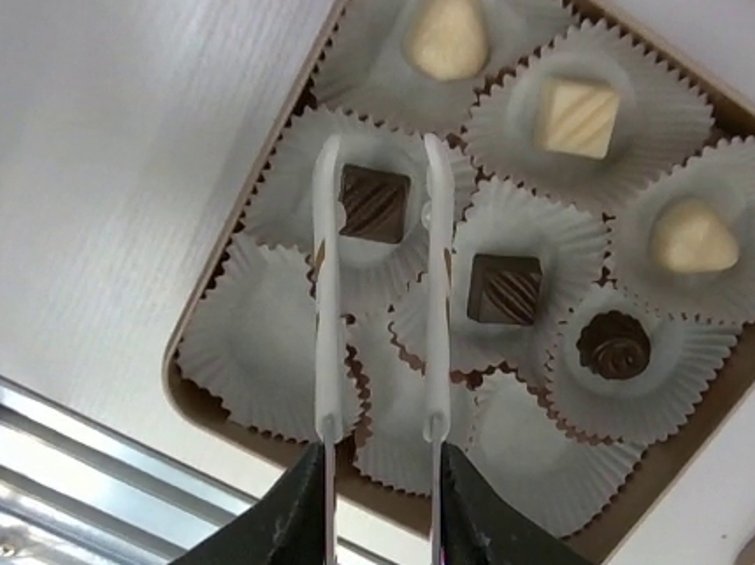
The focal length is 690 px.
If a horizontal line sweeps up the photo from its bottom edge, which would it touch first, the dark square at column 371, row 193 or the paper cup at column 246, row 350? The paper cup.
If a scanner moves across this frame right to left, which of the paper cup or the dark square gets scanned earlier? The dark square.
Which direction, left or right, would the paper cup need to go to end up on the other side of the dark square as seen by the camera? Right.
